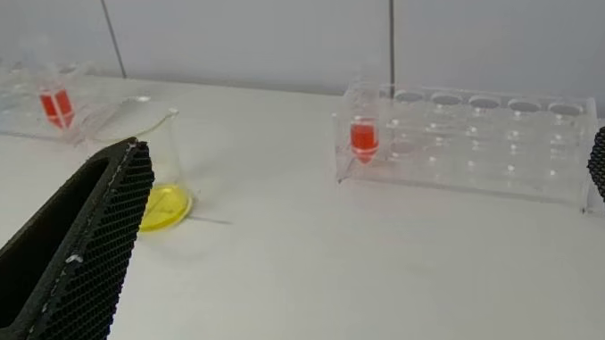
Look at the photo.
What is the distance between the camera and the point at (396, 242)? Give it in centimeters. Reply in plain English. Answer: The range from the camera to the point at (396, 242) is 49.9 centimeters.
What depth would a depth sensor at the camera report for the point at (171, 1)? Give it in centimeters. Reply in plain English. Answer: In camera coordinates, the point at (171, 1) has a depth of 75.6 centimeters.
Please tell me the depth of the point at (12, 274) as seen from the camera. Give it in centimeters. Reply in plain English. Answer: The camera is separated from the point at (12, 274) by 9.1 centimeters.
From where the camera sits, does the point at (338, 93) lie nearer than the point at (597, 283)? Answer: no
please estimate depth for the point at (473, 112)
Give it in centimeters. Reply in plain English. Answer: From the viewpoint of this photo, the point at (473, 112) is 64.9 centimeters away.
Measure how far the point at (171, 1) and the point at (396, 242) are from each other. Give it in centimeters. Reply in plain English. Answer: The Euclidean distance from the point at (171, 1) to the point at (396, 242) measures 45.4 centimeters.
